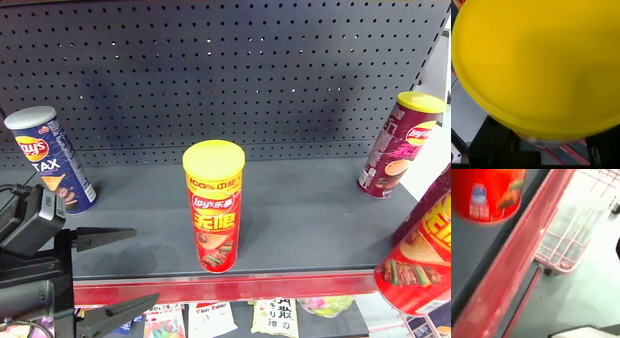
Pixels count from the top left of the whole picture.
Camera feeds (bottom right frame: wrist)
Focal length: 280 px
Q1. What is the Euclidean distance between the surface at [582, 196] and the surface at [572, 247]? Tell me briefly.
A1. Somewhere around 0.34 metres.

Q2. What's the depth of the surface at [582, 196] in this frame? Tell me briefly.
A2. Around 1.50 metres.

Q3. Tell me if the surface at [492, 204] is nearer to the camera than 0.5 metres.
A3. yes

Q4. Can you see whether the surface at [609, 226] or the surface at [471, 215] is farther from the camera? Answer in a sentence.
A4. The surface at [609, 226] is more distant.

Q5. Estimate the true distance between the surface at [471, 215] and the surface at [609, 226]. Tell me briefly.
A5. 1.34 metres

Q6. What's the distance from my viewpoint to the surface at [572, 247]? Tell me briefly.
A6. Estimated at 1.30 metres.

